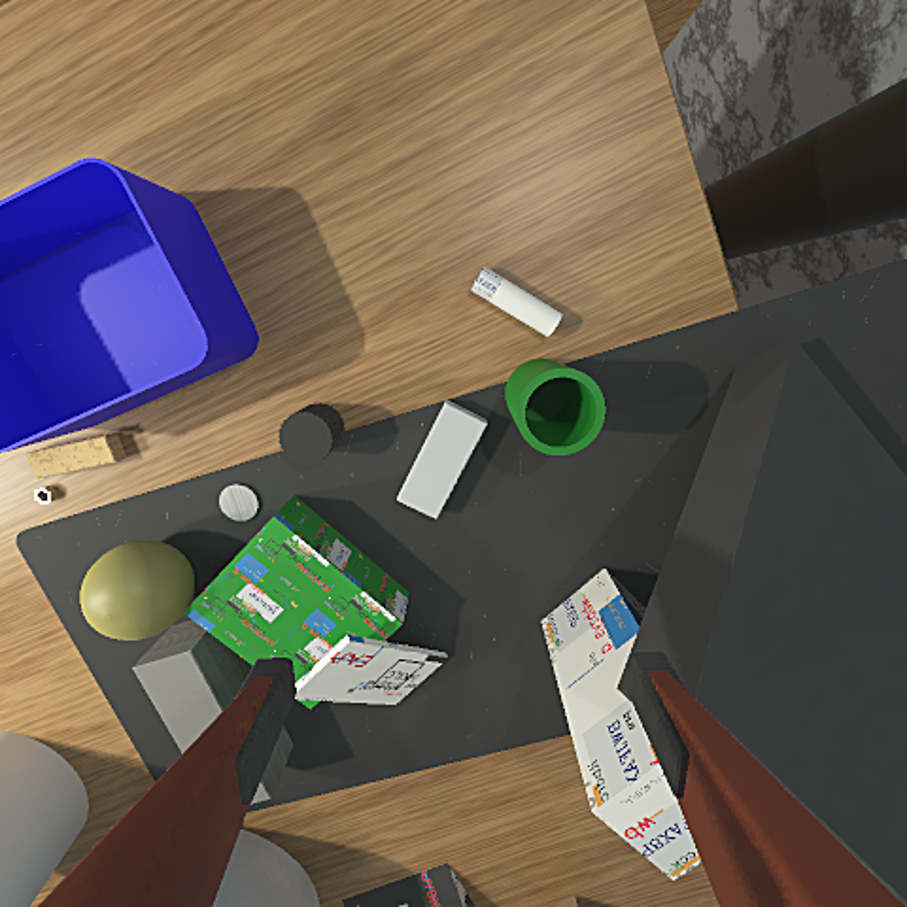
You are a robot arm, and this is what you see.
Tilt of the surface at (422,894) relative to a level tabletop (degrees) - 25°
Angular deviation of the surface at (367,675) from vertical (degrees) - 54°
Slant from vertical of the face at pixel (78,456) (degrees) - 90°
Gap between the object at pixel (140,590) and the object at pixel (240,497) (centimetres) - 3.4 cm
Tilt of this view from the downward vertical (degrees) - 15°
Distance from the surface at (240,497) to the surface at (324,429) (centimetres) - 8.4 cm
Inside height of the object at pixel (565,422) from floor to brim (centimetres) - 6.2 cm
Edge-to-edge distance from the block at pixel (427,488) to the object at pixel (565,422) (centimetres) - 1.4 cm
